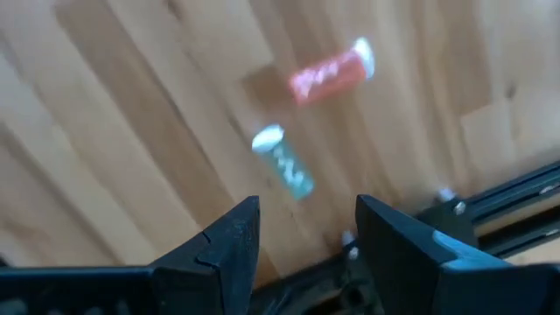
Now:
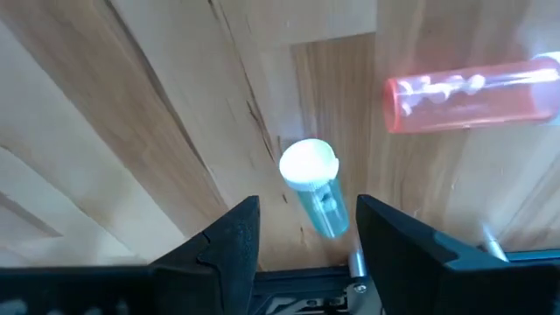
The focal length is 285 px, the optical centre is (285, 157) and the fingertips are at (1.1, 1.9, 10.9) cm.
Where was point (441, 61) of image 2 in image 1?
[310, 55]
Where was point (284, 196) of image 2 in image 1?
[269, 181]
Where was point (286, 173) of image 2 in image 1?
[259, 153]
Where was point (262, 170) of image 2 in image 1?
[246, 160]
